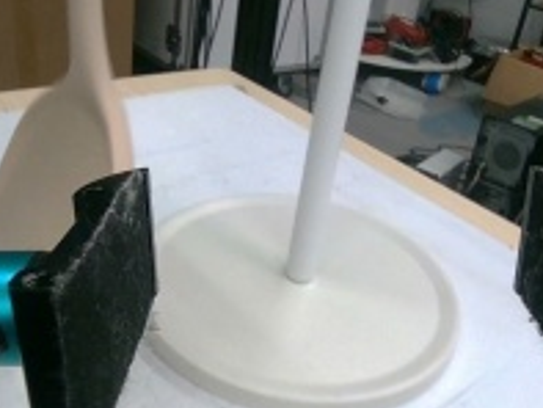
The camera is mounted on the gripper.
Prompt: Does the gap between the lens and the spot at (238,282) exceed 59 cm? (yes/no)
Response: no

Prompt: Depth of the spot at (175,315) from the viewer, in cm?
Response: 34.2 cm

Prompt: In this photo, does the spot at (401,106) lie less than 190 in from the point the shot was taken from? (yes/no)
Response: yes

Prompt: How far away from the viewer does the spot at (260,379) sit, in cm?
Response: 30.9 cm

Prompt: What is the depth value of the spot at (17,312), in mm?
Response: 69 mm

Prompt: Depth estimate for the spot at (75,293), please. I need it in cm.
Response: 7.2 cm

